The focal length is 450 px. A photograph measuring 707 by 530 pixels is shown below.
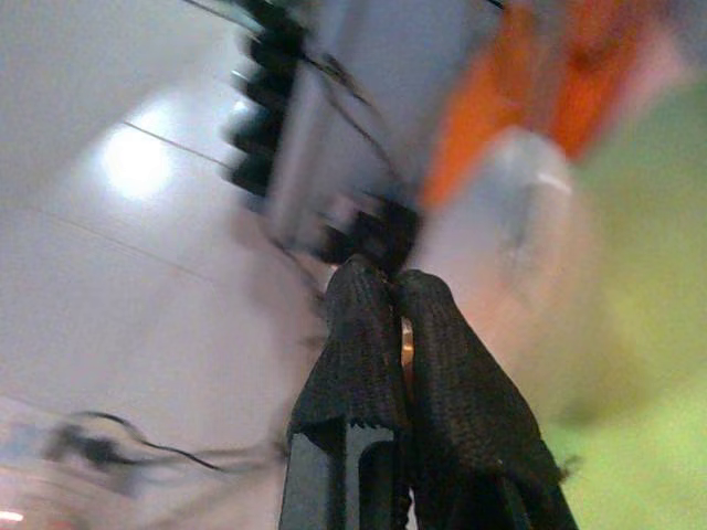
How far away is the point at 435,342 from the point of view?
69 millimetres

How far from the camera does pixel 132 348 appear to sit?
668mm

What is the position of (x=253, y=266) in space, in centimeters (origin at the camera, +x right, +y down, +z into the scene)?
(-18.3, -0.3, 79.6)

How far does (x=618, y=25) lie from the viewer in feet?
0.887

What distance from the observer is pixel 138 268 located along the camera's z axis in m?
0.756

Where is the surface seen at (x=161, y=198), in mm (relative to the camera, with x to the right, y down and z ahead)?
(-371, -135, 846)

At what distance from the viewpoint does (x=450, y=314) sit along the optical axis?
75 mm

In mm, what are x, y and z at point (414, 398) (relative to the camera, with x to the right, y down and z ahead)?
(9, 19, 66)

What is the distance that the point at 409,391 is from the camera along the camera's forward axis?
0.067m

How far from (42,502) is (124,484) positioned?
8.4 centimetres

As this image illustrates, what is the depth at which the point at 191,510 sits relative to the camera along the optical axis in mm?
562

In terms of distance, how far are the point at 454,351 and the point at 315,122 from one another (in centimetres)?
57.2

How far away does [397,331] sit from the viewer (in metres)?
0.074

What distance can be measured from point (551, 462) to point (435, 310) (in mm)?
28

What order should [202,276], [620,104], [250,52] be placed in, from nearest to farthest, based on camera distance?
1. [620,104]
2. [250,52]
3. [202,276]

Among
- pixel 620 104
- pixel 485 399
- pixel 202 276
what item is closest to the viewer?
pixel 485 399

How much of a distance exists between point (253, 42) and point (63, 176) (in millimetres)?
493

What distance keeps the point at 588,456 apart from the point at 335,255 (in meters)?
0.513

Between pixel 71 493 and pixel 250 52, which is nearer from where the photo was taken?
pixel 71 493

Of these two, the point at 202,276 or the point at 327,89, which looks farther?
the point at 202,276

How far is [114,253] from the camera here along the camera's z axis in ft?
2.515

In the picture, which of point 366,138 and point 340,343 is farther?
point 366,138

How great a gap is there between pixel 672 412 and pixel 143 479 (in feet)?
1.993
